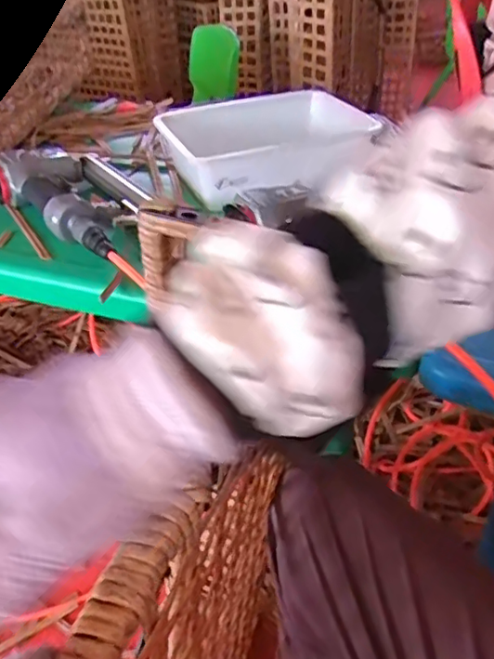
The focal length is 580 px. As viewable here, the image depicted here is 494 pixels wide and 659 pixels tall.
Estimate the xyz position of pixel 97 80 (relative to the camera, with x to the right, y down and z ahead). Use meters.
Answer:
(-0.521, -0.869, 2.064)

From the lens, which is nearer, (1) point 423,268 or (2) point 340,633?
(1) point 423,268

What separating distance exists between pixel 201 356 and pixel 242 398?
0.73 inches

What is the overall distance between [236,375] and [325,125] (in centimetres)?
77.3

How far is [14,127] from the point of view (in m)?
0.96

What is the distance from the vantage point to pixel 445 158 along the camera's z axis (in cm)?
18.9

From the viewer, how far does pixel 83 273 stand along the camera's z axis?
2.117 feet

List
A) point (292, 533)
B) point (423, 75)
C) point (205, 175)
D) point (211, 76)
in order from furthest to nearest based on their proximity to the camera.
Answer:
point (423, 75) > point (211, 76) > point (205, 175) > point (292, 533)

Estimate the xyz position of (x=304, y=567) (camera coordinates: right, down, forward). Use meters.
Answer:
(0.047, 0.197, 0.470)

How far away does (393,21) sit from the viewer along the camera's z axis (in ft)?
6.39

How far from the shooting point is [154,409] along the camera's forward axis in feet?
0.54

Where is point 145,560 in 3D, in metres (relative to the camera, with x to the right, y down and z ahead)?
(-0.038, 0.087, 0.216)

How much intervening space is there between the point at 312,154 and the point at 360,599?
56.6cm

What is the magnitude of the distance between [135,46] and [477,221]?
2200mm

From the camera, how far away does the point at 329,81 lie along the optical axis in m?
1.60

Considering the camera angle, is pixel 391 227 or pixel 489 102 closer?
pixel 391 227

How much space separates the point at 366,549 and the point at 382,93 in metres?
1.96

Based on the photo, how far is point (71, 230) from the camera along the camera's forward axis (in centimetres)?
68.1

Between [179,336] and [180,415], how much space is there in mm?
23

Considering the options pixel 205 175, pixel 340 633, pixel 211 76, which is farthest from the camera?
pixel 211 76

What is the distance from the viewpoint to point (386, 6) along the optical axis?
76.68 inches

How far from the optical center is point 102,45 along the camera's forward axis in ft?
6.57

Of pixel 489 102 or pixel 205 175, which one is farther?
pixel 489 102
